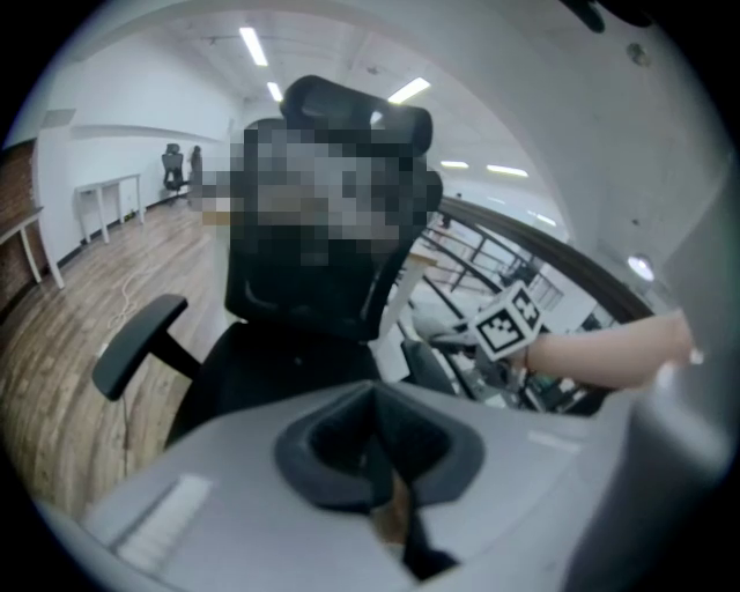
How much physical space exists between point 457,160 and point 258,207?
6.037 m

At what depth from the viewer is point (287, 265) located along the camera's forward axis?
40.2cm

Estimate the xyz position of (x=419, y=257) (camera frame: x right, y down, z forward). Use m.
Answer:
(0.181, -0.147, 0.618)

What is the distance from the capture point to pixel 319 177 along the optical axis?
347 millimetres

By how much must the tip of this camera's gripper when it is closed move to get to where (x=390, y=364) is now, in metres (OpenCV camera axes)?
(0.109, 0.336, 0.850)

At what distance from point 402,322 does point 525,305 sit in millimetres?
899

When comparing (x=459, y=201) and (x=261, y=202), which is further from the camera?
(x=459, y=201)

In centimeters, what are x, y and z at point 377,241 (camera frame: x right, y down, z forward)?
(1.9, -14.1, 42.4)

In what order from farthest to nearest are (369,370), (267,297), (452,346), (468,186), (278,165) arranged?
(468,186), (369,370), (267,297), (278,165), (452,346)

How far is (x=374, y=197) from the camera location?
15.13 inches

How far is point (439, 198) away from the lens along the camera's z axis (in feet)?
1.320

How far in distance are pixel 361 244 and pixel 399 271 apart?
0.122 m

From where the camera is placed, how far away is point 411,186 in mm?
385

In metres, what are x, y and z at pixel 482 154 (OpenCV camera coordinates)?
(2.896, -3.677, 3.249)

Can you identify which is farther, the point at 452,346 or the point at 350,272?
the point at 350,272

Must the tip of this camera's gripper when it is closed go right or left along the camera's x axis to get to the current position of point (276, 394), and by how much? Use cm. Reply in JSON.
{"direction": "left", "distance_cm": 22.8}

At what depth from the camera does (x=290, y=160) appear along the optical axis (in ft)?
1.048

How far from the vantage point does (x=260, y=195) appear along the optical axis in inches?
13.12

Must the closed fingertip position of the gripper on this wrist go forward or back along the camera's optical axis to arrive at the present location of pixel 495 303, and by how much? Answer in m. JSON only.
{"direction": "forward", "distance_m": 0.098}

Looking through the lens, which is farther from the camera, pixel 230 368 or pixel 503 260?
pixel 503 260

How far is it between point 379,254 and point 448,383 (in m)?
0.336

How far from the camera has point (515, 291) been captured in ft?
0.643

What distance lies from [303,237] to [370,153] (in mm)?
258

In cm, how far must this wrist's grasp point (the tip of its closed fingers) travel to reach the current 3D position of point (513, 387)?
27.5

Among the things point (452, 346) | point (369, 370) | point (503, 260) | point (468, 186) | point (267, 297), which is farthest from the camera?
point (468, 186)

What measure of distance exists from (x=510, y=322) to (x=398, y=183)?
38.2cm

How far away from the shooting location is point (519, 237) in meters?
0.420
